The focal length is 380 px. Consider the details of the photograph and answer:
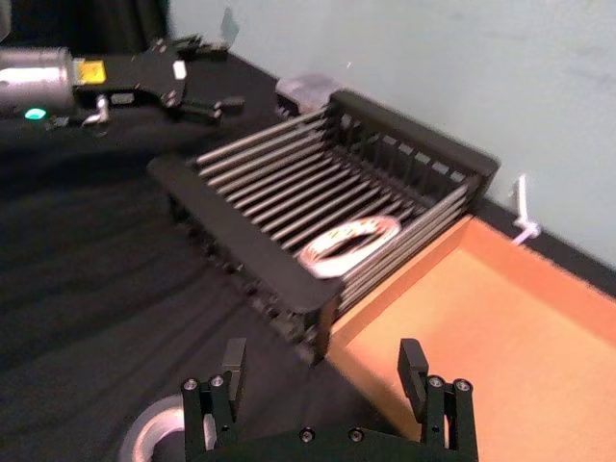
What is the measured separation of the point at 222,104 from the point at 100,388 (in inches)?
10.58

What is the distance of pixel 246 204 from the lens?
43.2 centimetres

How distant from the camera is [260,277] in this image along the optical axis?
0.830ft

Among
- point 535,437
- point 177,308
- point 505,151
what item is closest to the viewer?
point 535,437

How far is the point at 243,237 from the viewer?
0.918 ft

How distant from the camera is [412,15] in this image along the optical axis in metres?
0.461

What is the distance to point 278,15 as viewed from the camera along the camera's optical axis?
658mm

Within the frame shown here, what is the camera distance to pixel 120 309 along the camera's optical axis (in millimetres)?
332

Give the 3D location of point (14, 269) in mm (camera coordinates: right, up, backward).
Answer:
(-282, -31, -359)

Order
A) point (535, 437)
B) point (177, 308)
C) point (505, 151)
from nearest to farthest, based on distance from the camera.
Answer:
point (535, 437) → point (177, 308) → point (505, 151)

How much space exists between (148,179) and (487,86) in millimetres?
415

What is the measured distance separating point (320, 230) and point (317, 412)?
18.9 cm

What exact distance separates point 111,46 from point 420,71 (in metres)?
0.847

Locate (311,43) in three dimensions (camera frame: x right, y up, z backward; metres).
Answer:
(0.002, 0.319, -0.623)

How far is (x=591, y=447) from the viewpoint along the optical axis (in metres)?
0.265

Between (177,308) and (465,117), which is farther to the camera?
(465,117)

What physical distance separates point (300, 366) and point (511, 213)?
0.318 metres

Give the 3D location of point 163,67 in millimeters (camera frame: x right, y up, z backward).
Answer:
(-145, 166, -370)

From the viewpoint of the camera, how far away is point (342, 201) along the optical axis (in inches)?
17.11

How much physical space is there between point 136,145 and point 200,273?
10.40 inches

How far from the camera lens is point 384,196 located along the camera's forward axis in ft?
1.443

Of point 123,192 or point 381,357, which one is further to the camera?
point 123,192

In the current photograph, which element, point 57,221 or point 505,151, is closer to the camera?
point 57,221
